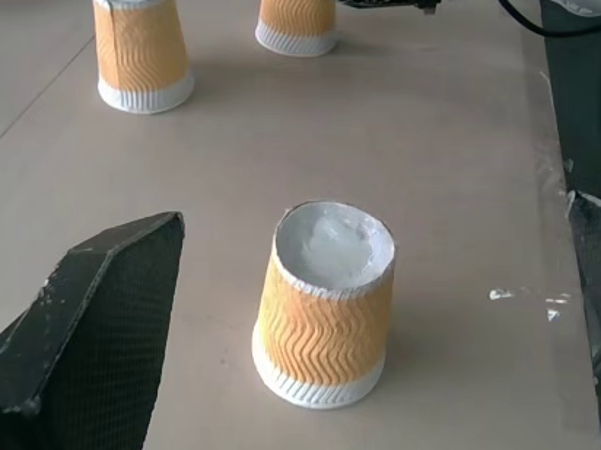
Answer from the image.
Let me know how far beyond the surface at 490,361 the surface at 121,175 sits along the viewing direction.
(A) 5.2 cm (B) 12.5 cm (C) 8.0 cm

C

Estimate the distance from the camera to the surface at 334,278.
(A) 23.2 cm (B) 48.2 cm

A

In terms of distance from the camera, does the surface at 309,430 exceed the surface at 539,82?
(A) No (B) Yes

A

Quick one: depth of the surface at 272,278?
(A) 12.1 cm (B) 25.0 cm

B

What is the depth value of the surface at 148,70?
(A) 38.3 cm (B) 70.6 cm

A

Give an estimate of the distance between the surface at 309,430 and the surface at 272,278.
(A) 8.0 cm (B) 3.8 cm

A

